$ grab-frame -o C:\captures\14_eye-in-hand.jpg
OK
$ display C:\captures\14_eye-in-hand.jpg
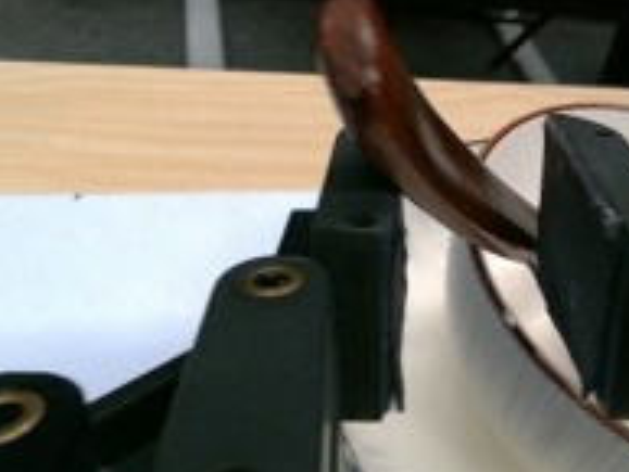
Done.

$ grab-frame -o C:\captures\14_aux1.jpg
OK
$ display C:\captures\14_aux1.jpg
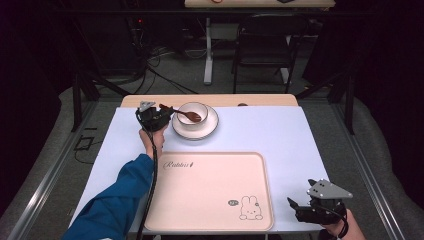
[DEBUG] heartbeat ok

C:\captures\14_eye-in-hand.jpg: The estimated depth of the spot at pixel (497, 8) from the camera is 40 in.
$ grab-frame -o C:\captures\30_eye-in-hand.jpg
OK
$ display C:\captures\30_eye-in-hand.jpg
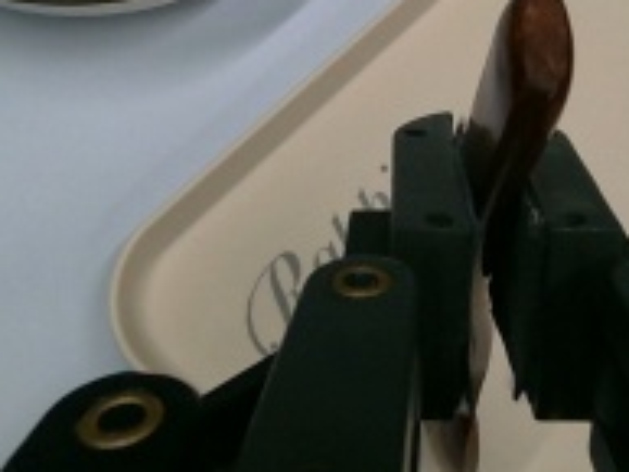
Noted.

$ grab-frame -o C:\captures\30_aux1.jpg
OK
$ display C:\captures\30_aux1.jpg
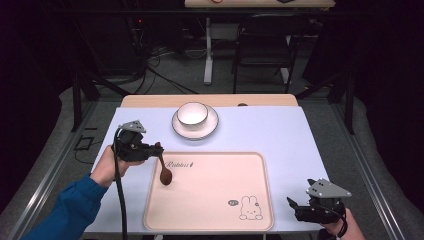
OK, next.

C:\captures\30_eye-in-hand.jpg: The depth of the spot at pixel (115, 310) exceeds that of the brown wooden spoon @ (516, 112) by 6 in.
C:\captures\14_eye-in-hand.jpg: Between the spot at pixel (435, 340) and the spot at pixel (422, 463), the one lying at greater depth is the spot at pixel (435, 340).
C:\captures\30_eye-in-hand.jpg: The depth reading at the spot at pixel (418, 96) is 11 in.
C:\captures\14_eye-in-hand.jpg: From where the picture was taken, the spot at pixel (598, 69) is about 62 in away.
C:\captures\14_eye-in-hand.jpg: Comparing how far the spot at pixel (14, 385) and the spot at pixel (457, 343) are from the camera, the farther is the spot at pixel (457, 343).
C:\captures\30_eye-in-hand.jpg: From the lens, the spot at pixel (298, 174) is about 10 in away.
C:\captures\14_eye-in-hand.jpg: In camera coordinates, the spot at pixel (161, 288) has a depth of 9 in.
